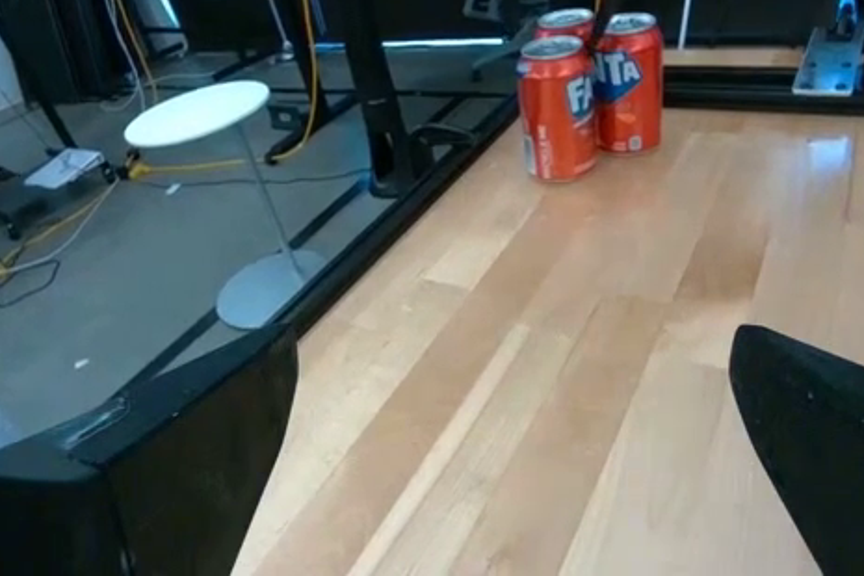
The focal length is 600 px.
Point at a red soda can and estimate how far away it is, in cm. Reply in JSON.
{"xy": [630, 43], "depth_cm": 52.6}
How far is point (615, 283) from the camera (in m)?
0.440
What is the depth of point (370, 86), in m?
2.493
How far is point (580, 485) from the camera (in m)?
0.314
